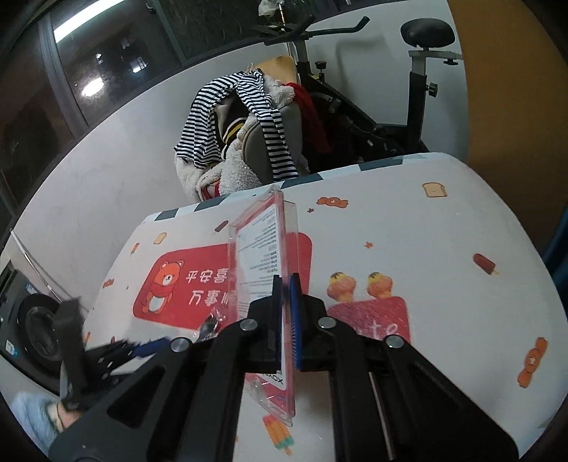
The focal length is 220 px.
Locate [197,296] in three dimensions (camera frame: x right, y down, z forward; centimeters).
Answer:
(-14.5, 11.6, 33.2)

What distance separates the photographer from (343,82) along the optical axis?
1043mm

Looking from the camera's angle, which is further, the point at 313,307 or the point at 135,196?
the point at 135,196

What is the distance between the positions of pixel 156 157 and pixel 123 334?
0.95 metres

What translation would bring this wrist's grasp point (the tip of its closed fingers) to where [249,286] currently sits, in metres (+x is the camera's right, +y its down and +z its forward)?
(-0.029, 0.009, 0.034)

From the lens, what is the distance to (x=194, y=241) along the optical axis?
0.46m

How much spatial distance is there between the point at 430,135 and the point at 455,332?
1.04m

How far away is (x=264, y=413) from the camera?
16.7 centimetres

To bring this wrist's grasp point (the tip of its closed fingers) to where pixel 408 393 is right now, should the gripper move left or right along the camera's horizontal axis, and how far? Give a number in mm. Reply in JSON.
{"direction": "right", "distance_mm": 34}

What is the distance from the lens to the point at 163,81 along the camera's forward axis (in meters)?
0.82

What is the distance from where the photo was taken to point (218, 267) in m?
0.37

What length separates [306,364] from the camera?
2.57 inches

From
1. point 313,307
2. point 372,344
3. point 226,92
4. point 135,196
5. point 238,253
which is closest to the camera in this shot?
point 372,344

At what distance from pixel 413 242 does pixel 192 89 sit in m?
1.22

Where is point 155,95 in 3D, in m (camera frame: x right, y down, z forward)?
(-0.670, -0.685, 0.832)

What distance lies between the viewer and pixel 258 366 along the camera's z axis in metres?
0.07

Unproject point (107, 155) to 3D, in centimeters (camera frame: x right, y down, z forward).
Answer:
(-90.5, -36.7, 80.0)

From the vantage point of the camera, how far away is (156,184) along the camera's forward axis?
1.02 m

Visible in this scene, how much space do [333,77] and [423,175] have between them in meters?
1.08

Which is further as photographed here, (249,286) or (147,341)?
(147,341)

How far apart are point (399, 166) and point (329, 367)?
1.438 feet

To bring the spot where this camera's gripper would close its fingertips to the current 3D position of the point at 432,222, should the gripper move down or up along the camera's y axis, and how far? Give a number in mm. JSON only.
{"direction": "up", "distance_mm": 44}

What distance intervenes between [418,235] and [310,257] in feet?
0.53

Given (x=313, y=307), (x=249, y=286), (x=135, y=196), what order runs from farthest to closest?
(x=135, y=196) > (x=249, y=286) > (x=313, y=307)

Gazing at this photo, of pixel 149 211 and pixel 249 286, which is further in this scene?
pixel 149 211

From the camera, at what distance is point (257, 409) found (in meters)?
0.17

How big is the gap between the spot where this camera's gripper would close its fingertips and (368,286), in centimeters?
15.5
